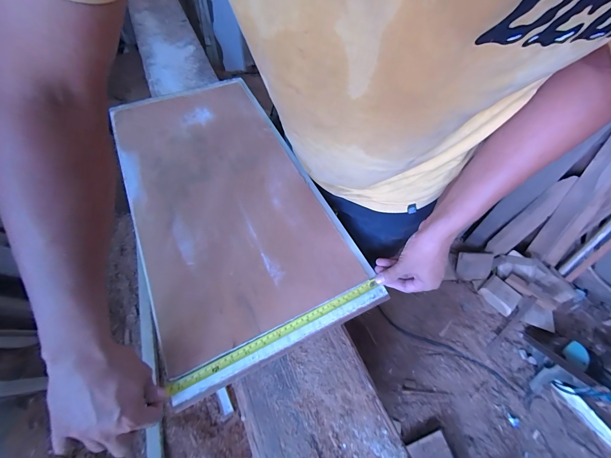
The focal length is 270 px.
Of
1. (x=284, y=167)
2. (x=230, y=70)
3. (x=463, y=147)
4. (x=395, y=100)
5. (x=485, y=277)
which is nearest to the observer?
(x=395, y=100)

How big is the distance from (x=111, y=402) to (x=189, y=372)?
116 mm

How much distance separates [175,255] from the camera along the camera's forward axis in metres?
0.49

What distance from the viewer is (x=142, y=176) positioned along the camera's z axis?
593 mm

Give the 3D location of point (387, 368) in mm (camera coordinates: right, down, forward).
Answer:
(318, 539, 1049)

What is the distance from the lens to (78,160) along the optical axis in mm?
251

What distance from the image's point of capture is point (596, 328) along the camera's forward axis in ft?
3.68

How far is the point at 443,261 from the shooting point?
1.360 feet

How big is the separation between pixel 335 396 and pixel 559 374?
1006mm

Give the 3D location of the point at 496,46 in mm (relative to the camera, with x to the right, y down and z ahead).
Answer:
(119, -113, 168)

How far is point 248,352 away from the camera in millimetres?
416

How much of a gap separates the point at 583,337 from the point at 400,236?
1.21 m

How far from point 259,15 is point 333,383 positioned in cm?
46.3

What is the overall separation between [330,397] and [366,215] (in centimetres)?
32.5

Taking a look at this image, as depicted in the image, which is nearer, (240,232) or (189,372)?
(189,372)

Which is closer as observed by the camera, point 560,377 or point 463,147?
point 463,147

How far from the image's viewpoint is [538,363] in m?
1.00

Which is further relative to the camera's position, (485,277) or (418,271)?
(485,277)

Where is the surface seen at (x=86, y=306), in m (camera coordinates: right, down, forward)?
(-0.219, 0.078, 0.271)

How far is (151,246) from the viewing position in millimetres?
501

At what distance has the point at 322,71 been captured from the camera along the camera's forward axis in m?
0.22

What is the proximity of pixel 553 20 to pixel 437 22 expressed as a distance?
2.37 inches

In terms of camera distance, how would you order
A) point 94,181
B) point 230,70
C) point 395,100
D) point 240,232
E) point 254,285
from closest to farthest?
point 395,100 < point 94,181 < point 254,285 < point 240,232 < point 230,70
